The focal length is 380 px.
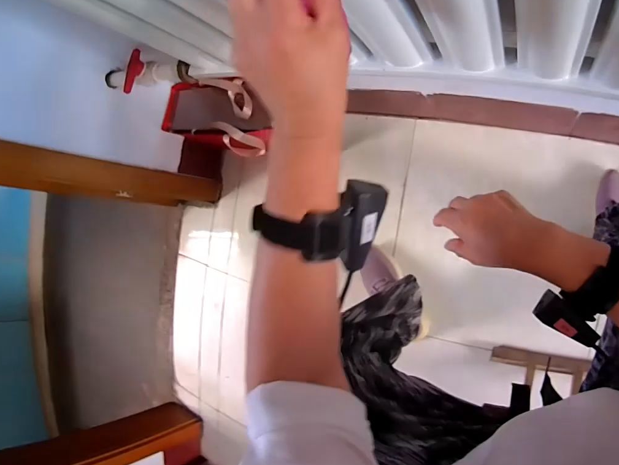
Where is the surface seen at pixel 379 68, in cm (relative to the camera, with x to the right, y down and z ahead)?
(8.3, -20.0, 42.7)

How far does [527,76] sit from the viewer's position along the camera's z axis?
0.336 meters

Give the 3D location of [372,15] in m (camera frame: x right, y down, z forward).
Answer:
(0.064, -0.241, 0.368)

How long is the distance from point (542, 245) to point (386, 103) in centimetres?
68.2

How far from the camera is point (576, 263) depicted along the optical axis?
25.8 centimetres

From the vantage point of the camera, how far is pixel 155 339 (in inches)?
52.95

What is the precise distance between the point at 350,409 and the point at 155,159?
2.865 ft

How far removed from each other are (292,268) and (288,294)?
1.9 centimetres

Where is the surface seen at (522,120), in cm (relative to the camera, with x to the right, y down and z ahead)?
(43.0, -22.4, 65.7)

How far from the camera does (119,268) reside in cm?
147.0

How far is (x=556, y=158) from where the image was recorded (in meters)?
0.667

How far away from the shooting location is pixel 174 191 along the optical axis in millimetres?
1100

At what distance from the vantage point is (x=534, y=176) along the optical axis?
2.254 feet

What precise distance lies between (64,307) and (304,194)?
223.1 cm

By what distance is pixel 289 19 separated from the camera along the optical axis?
0.581 ft

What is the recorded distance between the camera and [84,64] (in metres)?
0.715
